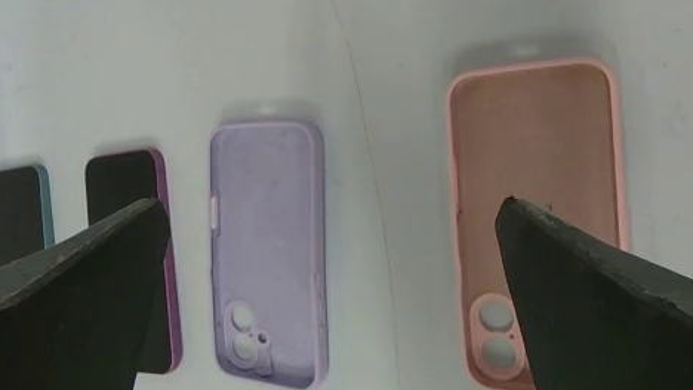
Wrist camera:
How far do I need to slide sideways to line up with the phone at 123,178? (in centimeters)
=> Left 14.3 cm.
Euclidean distance, fingertips → the pink case at 533,128? (in centimeters)
=> 14.9 cm.
The lilac case at 267,165 within 10 cm of the fingers' ends? True or false?
=> False.
How far is the phone at 123,178 in front of your fingers, counting only the direction they point? (in centimeters)
=> 15.0 cm.
